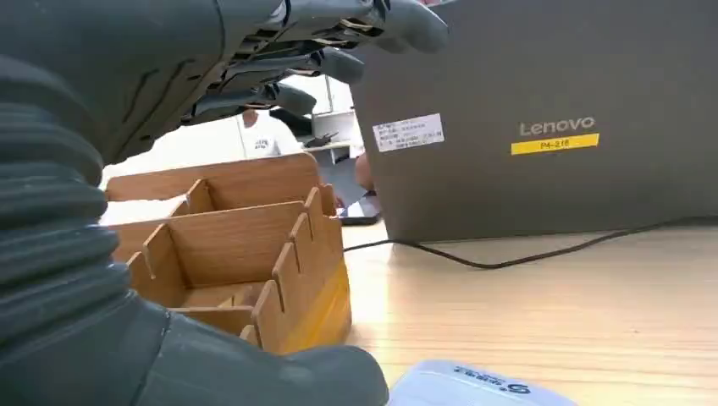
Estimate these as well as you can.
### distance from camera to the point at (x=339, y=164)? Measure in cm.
284.9

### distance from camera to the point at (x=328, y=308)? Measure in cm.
22.7

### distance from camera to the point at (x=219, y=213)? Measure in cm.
22.1

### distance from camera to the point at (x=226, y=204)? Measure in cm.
26.7

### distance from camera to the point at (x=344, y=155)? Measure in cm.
279.2

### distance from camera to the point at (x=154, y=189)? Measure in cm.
27.1

